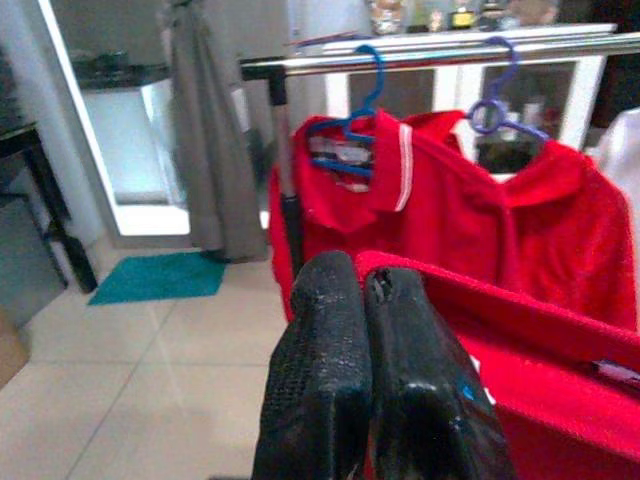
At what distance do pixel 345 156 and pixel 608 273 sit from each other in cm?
32.9

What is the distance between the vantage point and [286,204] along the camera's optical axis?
0.51 meters

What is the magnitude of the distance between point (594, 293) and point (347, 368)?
50.7 centimetres

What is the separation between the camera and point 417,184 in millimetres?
447

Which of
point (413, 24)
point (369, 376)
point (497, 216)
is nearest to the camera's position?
point (369, 376)

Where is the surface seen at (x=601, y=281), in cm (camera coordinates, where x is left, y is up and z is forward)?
(-31.2, -4.7, 45.4)

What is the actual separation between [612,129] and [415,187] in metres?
0.41

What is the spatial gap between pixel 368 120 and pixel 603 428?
0.44m

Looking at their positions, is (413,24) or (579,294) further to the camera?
(413,24)

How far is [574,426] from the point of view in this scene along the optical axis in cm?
9.4

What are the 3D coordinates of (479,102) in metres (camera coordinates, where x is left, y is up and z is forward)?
(-0.181, 0.161, 0.472)

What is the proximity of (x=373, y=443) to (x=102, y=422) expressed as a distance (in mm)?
1275

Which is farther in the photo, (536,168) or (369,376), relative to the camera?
(536,168)

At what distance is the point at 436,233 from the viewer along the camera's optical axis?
45.6cm

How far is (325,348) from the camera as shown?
61 mm

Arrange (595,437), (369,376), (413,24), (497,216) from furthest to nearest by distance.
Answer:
1. (413,24)
2. (497,216)
3. (595,437)
4. (369,376)

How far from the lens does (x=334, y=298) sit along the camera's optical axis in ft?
0.23

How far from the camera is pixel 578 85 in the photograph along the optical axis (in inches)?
40.72

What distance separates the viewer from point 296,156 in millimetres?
544

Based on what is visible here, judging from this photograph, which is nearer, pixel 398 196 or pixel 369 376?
pixel 369 376

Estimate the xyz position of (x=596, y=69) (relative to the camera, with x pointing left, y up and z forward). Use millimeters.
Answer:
(-678, 425, 1004)

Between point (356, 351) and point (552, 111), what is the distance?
1.26 m

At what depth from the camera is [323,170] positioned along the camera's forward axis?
1.793 feet
